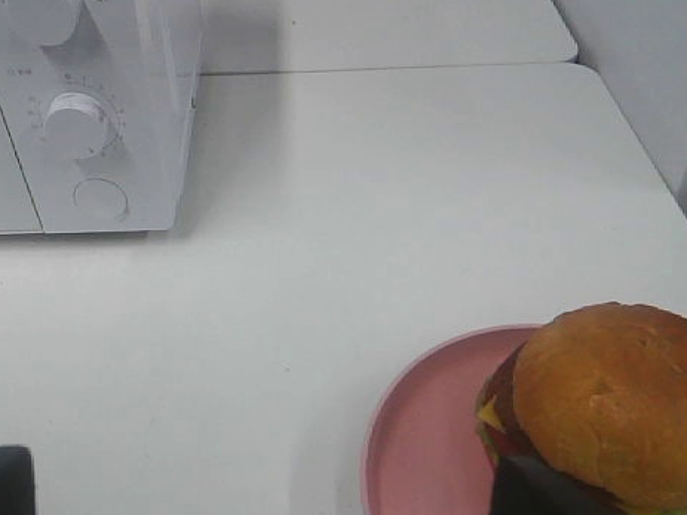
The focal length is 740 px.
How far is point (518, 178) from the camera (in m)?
0.570
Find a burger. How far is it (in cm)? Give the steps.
Pixel: (628, 401)
Endpoints: (588, 484), (669, 312)
Apparent size = √((669 − 588)² + (484 − 312)²) = 190 px
True size ≈ 8.7 cm
Depth = focal length × true size / apparent size = 740 × 8.7 / 190 = 33.9 cm
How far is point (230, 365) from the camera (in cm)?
45.3
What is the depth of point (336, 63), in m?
0.706
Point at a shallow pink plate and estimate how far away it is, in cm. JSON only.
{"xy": [425, 472], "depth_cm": 38.9}
